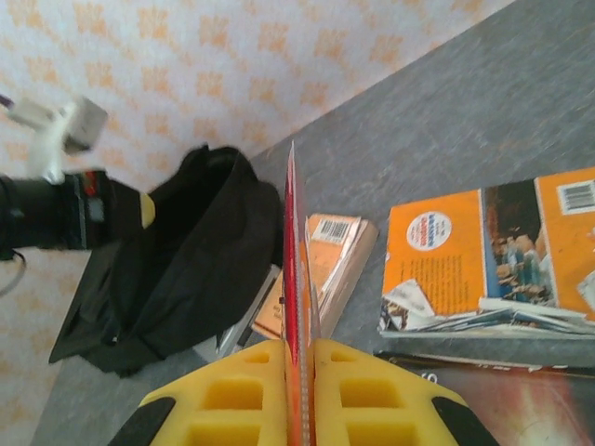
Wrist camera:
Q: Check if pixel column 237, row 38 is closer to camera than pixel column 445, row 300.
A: no
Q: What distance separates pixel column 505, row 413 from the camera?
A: 10.7 inches
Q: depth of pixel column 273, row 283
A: 19.1 inches
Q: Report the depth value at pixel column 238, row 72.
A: 24.9 inches
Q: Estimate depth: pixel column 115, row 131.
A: 28.1 inches
